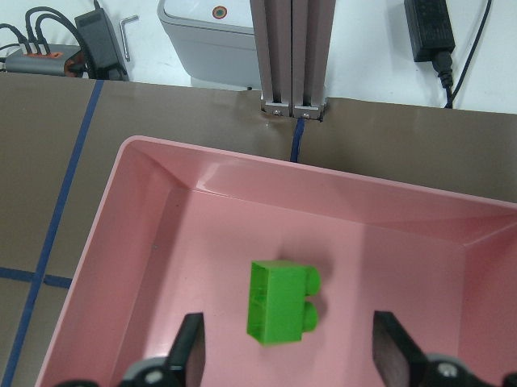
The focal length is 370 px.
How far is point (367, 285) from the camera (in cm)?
35.8
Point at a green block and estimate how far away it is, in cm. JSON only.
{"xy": [280, 314], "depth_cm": 30.3}
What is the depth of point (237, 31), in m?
0.408
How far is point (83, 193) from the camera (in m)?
0.412
